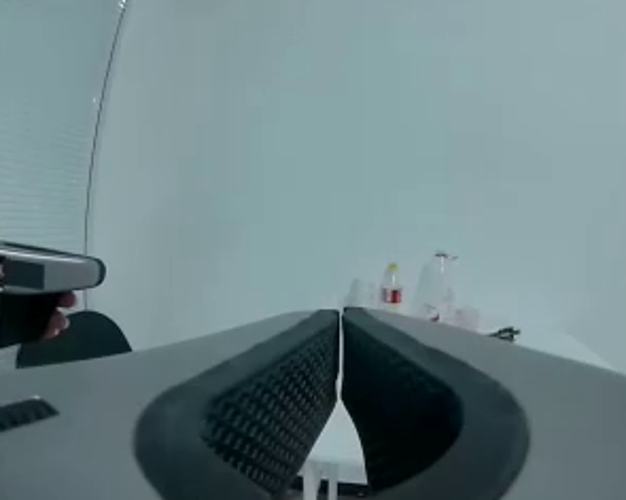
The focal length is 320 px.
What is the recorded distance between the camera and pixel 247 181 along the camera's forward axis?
117.8 cm

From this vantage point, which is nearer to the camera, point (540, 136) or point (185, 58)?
point (540, 136)

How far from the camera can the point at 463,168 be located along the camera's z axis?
1004mm

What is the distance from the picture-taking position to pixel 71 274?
0.721 ft

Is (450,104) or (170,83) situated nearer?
(450,104)

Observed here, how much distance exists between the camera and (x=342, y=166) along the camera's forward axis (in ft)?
3.594

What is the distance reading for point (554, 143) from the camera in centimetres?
91.7

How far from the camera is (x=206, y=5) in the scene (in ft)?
3.727

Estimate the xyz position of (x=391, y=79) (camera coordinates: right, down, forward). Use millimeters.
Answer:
(282, -605, 1014)

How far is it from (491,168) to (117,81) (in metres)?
1.418

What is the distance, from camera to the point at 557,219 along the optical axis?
3.138ft

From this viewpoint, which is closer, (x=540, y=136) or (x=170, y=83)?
(x=540, y=136)

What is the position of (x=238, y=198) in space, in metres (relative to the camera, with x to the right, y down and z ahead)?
(-0.281, -0.187, 1.193)

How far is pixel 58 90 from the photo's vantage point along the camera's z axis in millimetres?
817

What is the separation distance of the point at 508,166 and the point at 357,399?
112.9 centimetres

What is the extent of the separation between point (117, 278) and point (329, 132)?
98.5 centimetres

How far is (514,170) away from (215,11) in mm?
1408

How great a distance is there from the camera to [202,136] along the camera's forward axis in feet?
3.933

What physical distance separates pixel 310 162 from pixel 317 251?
31.9 cm

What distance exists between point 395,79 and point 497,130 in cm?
41.6

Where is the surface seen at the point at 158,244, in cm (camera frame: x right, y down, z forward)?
(-63.3, 0.0, 129.0)
